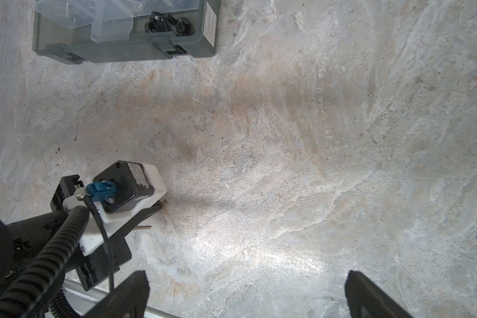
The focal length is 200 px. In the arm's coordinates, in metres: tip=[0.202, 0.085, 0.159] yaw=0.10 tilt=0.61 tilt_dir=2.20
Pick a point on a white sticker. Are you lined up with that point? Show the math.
White sticker: pixel (210, 19)
Going straight down, the gripper lands at: (286, 219)
Error right in the image ≈ -0.081 m
Error up in the image ≈ 0.219 m
Image right, in the arm's axes = (cos(yaw), sin(yaw)) = (cos(0.10), sin(0.10)) = (0.995, 0.100)
Image up, in the arm's axes = (-sin(yaw), cos(yaw)) = (-0.100, 0.995)
Move = error right * image right + error up * image up = -0.081 * (0.995, 0.100) + 0.219 * (-0.100, 0.995) = (-0.102, 0.210) m
Target = tip + move = (0.202, 0.085) + (-0.102, 0.210) = (0.100, 0.295) m
Distance to move = sqrt((-0.102)^2 + 0.210^2) = 0.233 m
Lined up (within 0.02 m)? 0.233 >= 0.02, so no
